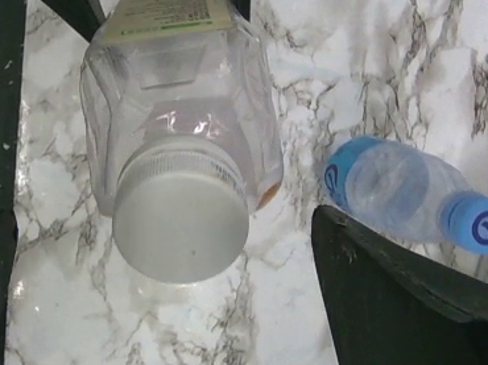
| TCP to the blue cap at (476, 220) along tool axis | 6.5 centimetres |
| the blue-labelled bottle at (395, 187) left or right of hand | right |
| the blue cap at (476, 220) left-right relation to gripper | right |
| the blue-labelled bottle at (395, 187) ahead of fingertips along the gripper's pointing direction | 10.9 centimetres |
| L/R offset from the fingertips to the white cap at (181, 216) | right by 0.6 centimetres |
